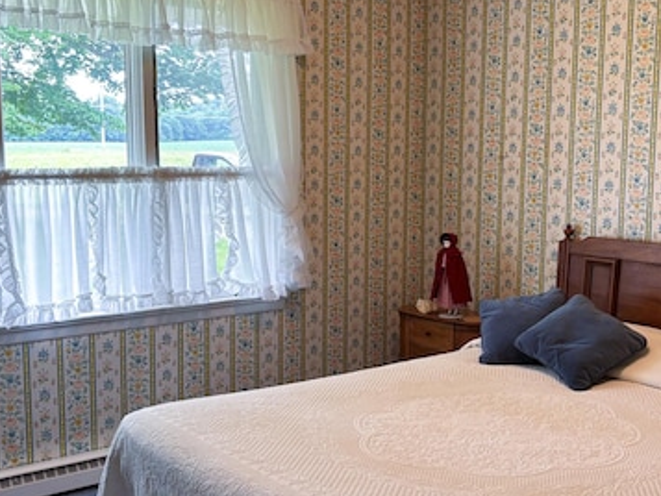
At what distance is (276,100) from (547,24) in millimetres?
1282

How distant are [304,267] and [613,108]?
5.10 feet

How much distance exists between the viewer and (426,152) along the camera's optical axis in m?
4.73

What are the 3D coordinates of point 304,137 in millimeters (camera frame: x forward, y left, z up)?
(4254, 124, 524)

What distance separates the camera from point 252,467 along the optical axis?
235cm

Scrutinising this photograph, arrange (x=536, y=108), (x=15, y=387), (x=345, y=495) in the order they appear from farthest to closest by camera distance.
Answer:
(x=536, y=108) → (x=15, y=387) → (x=345, y=495)

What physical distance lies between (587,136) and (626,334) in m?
1.07

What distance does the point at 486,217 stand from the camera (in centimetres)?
443

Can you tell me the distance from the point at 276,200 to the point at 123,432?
63.1 inches

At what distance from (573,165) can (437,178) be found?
84 centimetres

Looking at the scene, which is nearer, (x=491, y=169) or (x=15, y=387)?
(x=15, y=387)

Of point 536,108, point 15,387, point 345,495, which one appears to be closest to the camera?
point 345,495

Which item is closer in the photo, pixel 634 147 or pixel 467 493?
pixel 467 493

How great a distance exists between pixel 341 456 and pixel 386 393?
645 mm

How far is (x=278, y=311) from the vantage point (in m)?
4.28

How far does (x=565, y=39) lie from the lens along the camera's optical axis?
402 centimetres

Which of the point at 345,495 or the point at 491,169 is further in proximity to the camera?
the point at 491,169

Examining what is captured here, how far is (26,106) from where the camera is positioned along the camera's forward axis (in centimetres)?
348

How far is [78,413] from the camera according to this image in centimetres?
372

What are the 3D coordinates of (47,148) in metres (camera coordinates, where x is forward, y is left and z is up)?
(3.54, 1.13, 0.39)

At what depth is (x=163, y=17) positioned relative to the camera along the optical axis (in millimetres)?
3711

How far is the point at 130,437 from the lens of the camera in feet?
8.86

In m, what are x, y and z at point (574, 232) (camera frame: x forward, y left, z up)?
(4.00, -1.10, 0.07)
